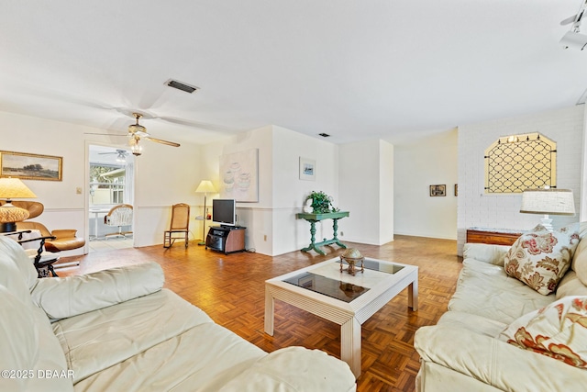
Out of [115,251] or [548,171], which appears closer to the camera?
[548,171]

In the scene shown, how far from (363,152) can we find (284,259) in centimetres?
297

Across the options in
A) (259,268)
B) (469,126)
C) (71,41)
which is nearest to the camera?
(71,41)

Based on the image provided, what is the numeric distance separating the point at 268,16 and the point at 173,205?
457 cm

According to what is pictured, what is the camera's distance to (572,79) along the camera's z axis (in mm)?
2674

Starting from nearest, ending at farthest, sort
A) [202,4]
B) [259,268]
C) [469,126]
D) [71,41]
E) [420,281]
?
[202,4] → [71,41] → [420,281] → [259,268] → [469,126]

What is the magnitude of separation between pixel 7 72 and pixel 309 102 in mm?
3156

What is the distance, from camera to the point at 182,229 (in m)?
5.32

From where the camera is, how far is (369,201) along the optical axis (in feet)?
18.0

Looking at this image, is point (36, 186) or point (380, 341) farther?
point (36, 186)

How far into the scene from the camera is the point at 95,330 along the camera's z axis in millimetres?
1127

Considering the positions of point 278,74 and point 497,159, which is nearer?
point 278,74

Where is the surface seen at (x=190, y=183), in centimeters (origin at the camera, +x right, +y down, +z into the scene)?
(-242, -30, 591)

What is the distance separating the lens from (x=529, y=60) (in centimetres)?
231

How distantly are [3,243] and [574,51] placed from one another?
13.6ft

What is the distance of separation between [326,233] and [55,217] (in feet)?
16.1

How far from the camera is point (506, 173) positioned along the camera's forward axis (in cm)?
412

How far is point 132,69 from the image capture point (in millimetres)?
2443

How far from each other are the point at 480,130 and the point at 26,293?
540 centimetres

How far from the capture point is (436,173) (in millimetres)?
6207

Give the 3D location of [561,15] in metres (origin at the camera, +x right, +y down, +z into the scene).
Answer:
(1.86, -1.25, 1.75)

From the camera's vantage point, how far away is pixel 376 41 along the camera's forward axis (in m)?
2.04

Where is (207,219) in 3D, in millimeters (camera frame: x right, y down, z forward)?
(-1922, 534, 5660)
